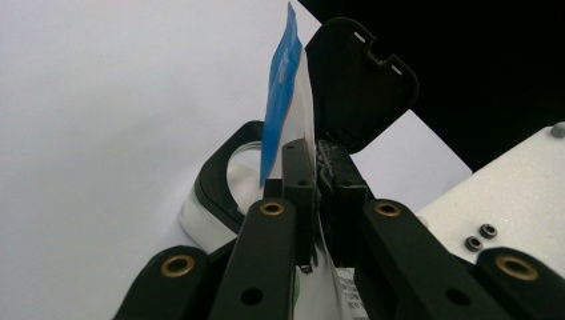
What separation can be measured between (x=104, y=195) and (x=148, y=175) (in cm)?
3.4

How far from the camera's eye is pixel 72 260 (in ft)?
0.610

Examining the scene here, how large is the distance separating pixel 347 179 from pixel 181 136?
0.688 ft

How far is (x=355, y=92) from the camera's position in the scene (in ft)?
0.602

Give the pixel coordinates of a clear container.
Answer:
(219,180)

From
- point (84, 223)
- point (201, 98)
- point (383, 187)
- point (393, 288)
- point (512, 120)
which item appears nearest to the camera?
point (393, 288)

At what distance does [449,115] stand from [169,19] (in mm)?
548

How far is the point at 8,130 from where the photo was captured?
204 mm

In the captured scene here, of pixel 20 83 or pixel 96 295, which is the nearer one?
pixel 96 295

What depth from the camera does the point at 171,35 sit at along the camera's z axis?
31.2 cm

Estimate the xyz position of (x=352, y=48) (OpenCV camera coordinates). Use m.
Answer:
(0.042, -0.067, 0.173)

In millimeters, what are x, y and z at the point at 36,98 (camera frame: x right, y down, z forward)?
(-190, -48, 222)

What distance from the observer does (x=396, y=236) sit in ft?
0.209

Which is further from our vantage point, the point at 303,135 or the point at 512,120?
the point at 512,120

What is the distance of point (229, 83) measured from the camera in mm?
317

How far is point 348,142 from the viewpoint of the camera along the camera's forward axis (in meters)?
0.201

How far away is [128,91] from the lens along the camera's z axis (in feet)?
0.850

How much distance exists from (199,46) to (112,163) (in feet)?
0.552

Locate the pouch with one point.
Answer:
(284, 80)
